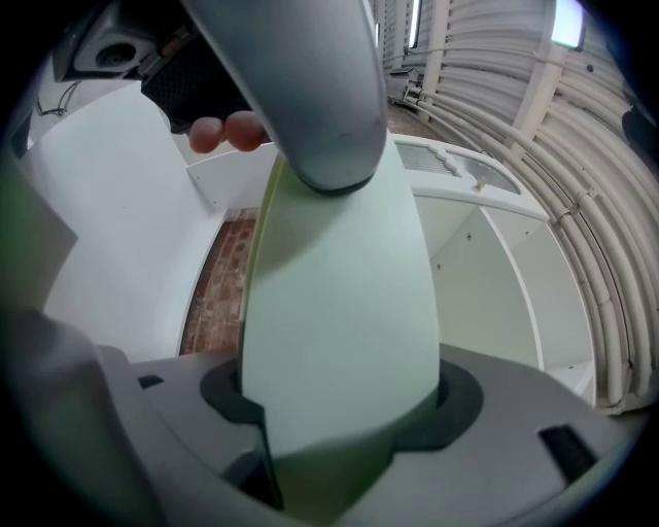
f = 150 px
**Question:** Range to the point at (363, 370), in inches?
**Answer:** From the lens, the point at (363, 370) is about 2.2 inches away.

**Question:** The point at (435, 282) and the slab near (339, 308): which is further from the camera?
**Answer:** Of the point at (435, 282) and the slab near (339, 308), the camera is farther from the point at (435, 282).

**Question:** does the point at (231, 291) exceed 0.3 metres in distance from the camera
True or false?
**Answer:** true

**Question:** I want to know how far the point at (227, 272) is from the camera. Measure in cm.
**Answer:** The point at (227, 272) has a depth from the camera of 51.8 centimetres.

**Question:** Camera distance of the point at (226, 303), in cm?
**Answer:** The point at (226, 303) appears at a camera distance of 46.1 centimetres.

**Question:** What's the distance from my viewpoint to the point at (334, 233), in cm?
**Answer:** In camera coordinates, the point at (334, 233) has a depth of 6.5 centimetres.

